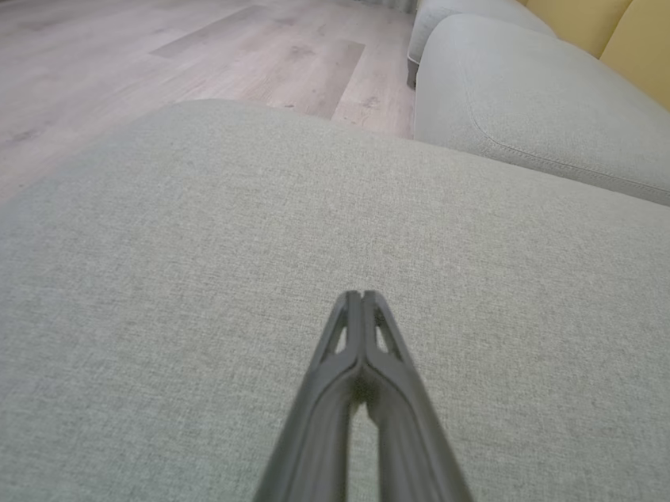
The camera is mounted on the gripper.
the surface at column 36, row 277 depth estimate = 20.0 cm.
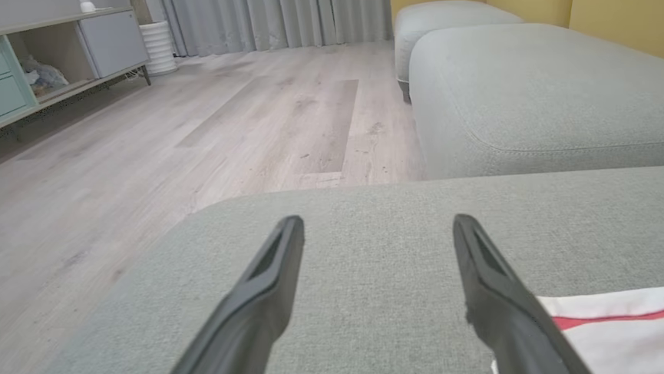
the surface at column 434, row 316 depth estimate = 22.3 cm.
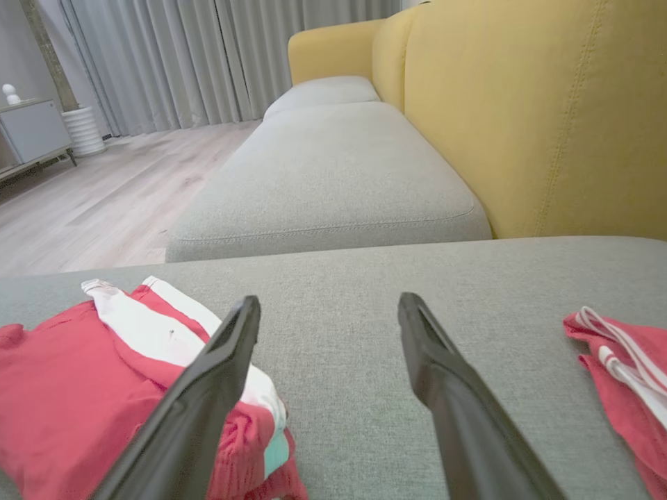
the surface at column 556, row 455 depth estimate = 17.7 cm.
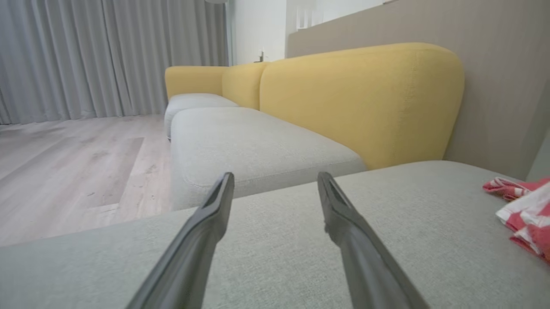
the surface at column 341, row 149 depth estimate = 68.1 cm.
